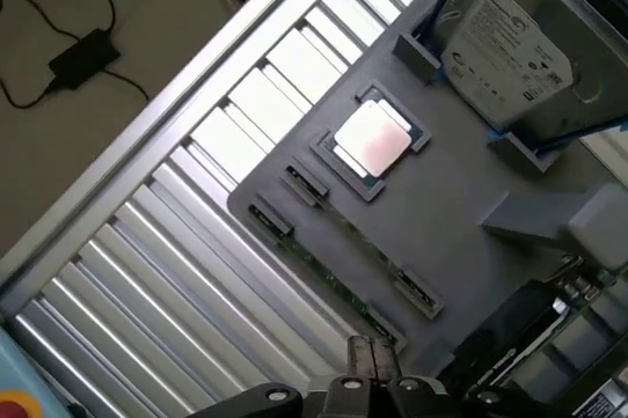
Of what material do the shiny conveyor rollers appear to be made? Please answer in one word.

Metal

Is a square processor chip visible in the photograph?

Yes, a square processor chip is visible in the photograph.

For my lab report, what is the width of the square processor chip at (371,137), in inches? Answer in JSON.

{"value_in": 1.7}

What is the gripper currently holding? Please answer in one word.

Nothing

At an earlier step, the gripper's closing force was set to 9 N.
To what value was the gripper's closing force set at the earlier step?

The gripper's closing force was set to 9 N.

